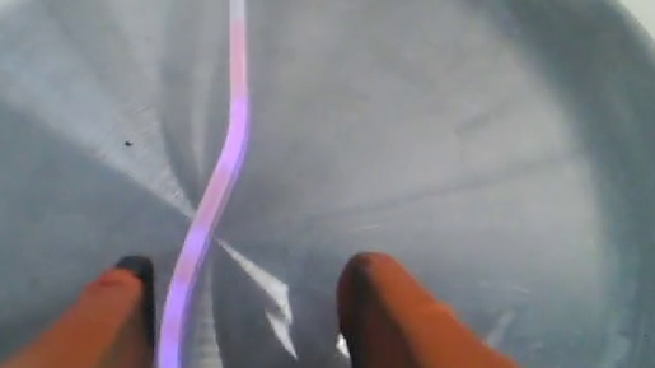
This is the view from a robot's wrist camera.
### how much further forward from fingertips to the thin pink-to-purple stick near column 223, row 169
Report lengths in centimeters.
6.1

